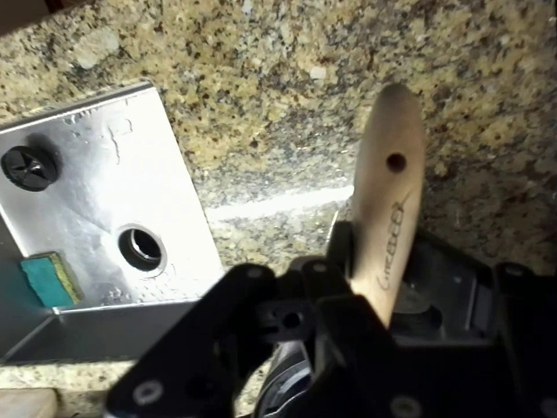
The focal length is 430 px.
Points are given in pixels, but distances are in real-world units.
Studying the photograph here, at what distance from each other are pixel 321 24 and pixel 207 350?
0.376 metres

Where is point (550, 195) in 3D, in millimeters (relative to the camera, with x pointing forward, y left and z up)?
(404, -268, 13)

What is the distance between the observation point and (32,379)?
0.772 m

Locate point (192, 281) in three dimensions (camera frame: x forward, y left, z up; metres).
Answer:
(0.775, 0.153, -0.130)

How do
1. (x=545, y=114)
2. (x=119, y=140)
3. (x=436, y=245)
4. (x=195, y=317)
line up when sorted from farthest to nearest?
(x=119, y=140)
(x=545, y=114)
(x=436, y=245)
(x=195, y=317)

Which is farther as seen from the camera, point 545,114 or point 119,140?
point 119,140

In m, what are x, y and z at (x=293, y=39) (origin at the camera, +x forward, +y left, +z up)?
(0.416, -0.015, 0.166)

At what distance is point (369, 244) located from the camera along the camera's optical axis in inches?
5.62

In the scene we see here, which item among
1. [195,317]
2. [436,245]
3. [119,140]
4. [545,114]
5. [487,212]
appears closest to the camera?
[195,317]

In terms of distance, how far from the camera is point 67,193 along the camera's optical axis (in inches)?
30.71

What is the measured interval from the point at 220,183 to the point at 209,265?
0.280 metres

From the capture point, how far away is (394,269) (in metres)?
0.142

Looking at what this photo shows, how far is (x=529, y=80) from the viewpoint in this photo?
37.0 centimetres

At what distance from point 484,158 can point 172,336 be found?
1.284 feet

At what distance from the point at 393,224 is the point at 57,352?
0.810 metres

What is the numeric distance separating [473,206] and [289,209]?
0.199m

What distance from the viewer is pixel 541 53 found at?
35.9 cm

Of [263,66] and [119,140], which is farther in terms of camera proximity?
[119,140]

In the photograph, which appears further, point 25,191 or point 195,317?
point 25,191

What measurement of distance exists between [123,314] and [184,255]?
0.632 ft

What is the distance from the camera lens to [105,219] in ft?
2.557

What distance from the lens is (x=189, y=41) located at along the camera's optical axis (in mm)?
447

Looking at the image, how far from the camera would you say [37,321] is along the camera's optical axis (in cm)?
87.6
